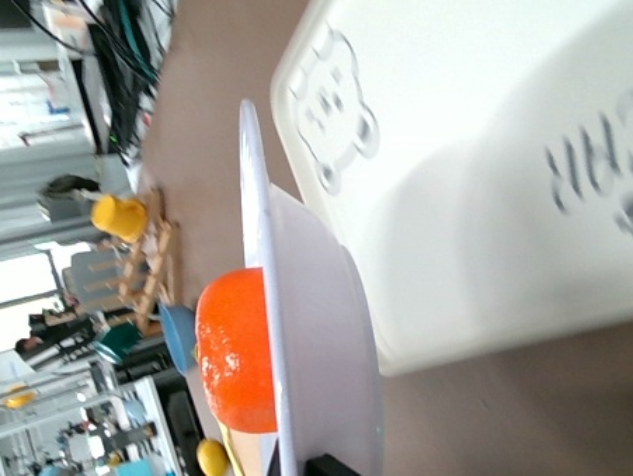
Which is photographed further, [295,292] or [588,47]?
[588,47]

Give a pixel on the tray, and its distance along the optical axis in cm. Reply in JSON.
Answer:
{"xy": [570, 139], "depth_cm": 24.6}

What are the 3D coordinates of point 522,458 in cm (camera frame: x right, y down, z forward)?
(12.8, 13.7, 32.1)

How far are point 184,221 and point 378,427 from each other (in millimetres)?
817

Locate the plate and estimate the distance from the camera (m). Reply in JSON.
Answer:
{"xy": [317, 391], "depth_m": 0.140}

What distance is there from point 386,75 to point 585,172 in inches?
6.20

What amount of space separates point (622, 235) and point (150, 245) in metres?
0.976

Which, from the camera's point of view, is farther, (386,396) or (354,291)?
(386,396)

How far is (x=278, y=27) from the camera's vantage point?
482 millimetres

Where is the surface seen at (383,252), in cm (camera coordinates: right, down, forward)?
(5.1, 1.1, 40.7)

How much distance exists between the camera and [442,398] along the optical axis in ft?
1.263

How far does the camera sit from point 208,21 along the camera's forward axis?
0.628 metres

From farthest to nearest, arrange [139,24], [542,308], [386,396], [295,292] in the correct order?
[139,24], [386,396], [542,308], [295,292]

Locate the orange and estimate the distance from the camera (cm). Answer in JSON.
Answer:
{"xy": [236, 348], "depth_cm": 18.7}

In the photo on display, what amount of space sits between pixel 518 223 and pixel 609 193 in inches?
2.22

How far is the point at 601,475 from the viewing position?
0.268 metres

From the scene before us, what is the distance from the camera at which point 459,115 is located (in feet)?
1.005

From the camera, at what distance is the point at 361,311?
0.528 ft

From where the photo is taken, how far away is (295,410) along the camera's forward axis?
13.1 cm

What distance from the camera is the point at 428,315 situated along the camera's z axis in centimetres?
37.3
